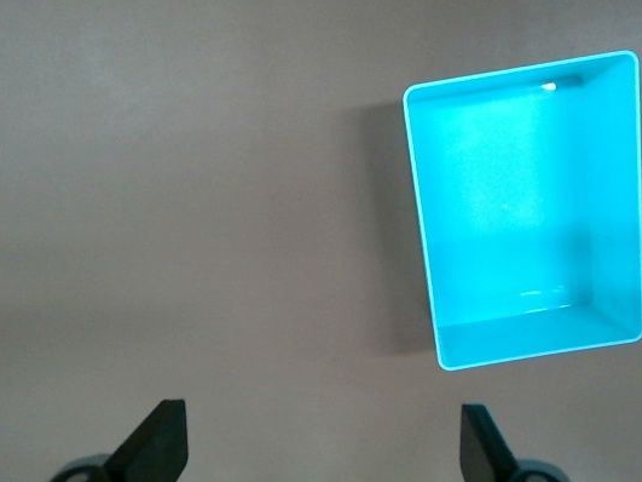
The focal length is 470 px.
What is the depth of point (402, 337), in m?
0.641
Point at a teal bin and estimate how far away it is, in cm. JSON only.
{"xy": [526, 153], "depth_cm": 58.6}
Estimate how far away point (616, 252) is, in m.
0.548
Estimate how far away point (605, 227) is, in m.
0.565
